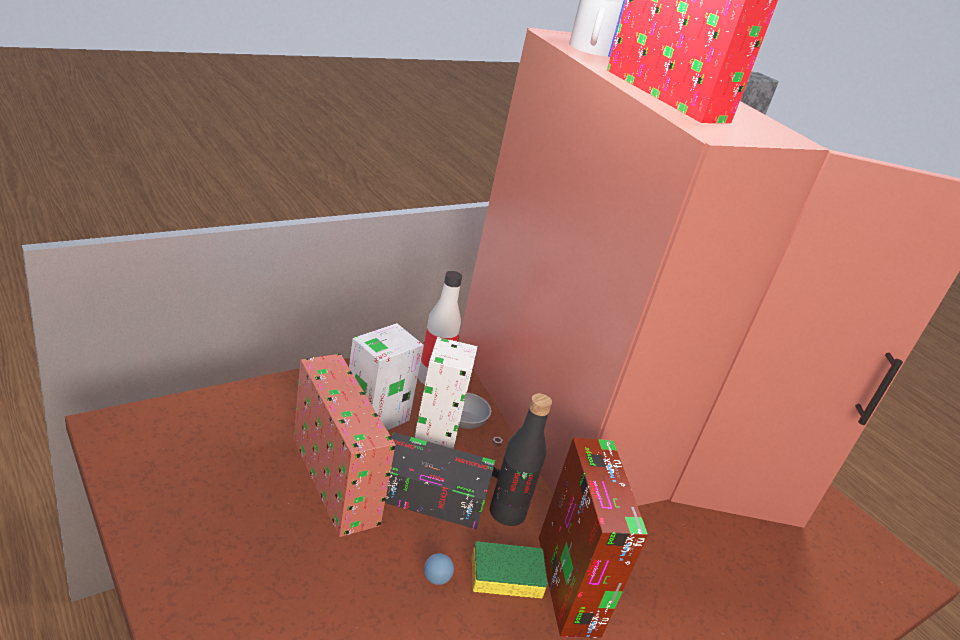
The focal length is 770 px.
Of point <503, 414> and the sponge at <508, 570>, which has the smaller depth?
sponge at <508, 570>
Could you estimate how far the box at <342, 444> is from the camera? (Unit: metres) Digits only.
1.066
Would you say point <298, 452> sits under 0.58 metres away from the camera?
no
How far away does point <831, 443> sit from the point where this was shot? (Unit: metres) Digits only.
1.236
